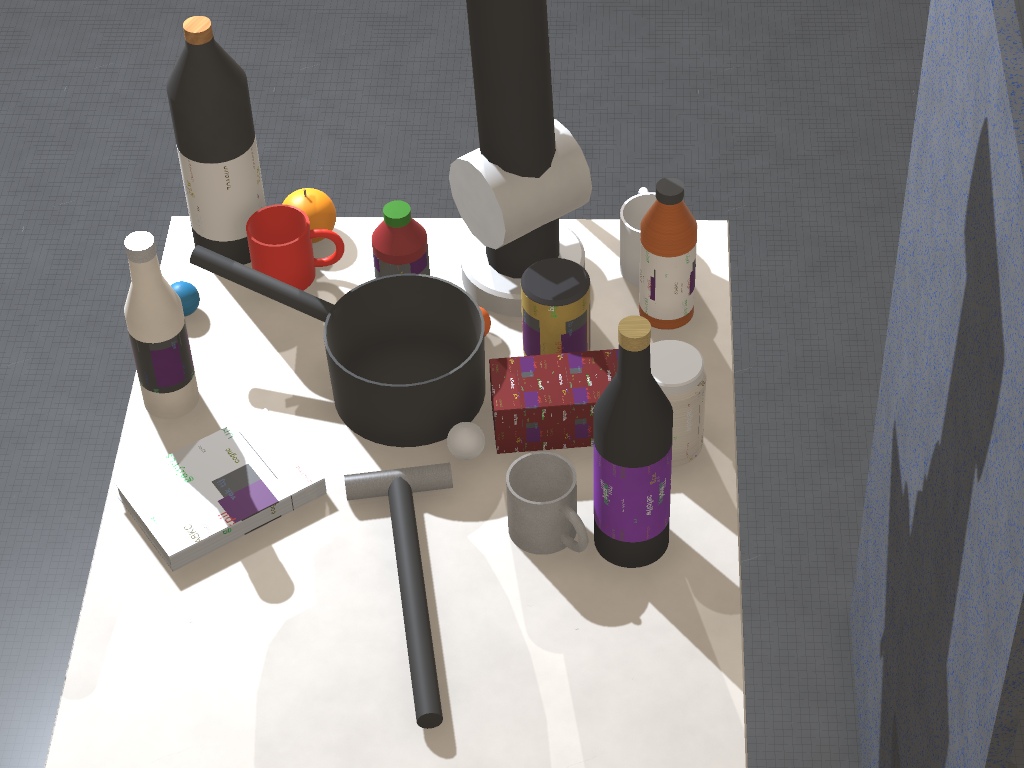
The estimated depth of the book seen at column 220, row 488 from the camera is 2.24 m.
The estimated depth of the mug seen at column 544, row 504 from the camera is 2.14 m.
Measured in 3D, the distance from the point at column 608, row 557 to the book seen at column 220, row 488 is 0.41 m.
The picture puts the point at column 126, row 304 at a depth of 2.26 m.
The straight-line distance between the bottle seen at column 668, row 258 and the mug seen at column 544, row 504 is 0.35 m.
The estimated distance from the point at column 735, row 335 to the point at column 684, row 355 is 1.27 m.
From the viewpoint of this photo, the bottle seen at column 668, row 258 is 2.34 m away.
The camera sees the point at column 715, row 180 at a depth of 3.74 m.
